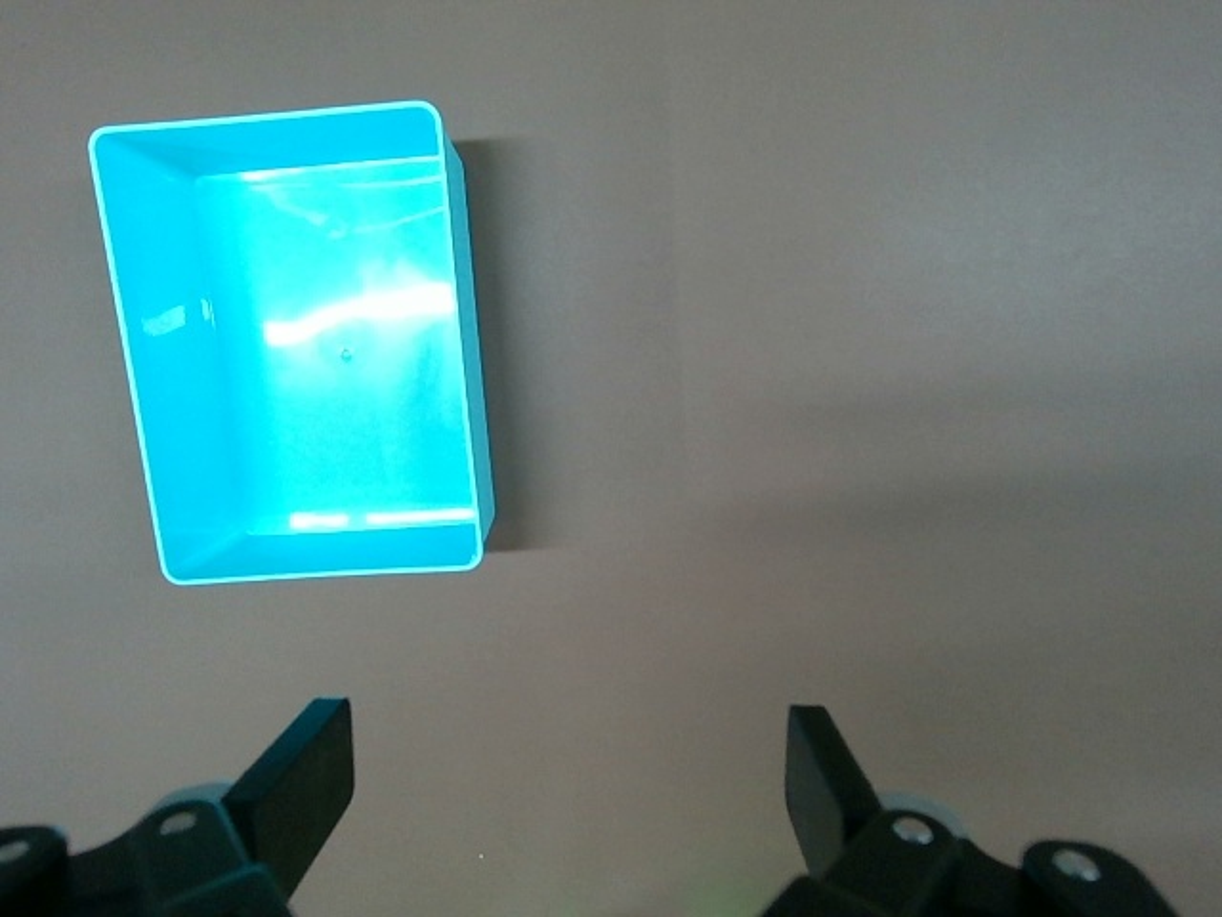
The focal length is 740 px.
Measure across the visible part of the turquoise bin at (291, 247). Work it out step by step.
True size ≈ 32.5 cm
Edge pixels: (272, 115), (315, 575)
Size in pixels = sqrt((315 - 272)^2 + (575 - 115)^2) = 462 px
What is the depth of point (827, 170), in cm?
57.8
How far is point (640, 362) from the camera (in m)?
0.607
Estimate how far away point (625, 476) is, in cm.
62.3
